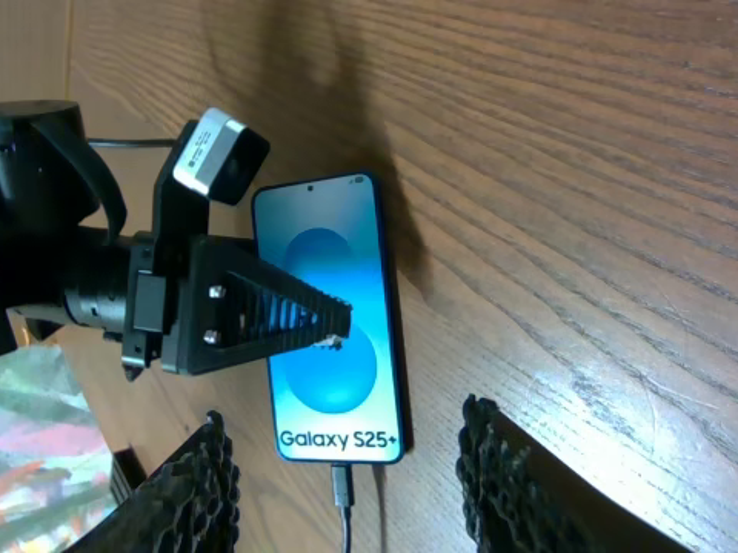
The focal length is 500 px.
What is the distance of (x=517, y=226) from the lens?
217 mm

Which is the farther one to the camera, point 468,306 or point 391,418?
point 391,418

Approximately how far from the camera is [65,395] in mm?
917

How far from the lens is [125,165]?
52.8 centimetres

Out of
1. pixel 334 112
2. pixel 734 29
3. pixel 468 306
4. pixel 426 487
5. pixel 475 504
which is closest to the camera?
pixel 475 504

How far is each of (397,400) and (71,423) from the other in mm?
949

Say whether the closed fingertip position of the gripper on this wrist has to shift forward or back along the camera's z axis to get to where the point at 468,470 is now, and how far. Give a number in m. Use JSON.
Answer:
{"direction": "back", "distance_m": 0.018}

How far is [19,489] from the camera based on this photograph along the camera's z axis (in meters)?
0.94

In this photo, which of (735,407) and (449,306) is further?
(449,306)

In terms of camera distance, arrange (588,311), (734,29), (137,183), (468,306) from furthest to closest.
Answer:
1. (137,183)
2. (468,306)
3. (588,311)
4. (734,29)

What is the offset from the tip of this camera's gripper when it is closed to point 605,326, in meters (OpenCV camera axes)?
(0.096, -0.016, 0.101)

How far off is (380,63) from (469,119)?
0.07 meters

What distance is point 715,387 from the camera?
6.79 inches

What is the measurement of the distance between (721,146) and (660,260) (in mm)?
40

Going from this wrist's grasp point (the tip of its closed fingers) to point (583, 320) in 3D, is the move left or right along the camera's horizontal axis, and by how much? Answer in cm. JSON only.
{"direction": "right", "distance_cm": 9.1}

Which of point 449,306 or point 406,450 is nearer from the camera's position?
point 449,306

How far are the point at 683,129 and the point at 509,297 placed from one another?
8.7cm

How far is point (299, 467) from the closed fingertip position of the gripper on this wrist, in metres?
0.27

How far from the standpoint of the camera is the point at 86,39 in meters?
0.59

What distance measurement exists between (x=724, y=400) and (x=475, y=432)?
0.13 metres

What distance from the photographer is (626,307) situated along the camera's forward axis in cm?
19.0

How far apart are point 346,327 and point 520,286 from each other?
0.08 m

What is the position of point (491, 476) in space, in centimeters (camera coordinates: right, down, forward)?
(1.8, 2.9, 7.4)

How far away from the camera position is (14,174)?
0.23m

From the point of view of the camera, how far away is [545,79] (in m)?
0.20

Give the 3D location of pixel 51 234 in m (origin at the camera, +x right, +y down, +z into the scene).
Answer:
(-0.167, -0.022, 0.249)

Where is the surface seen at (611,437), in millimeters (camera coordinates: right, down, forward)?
(92, 61, 197)
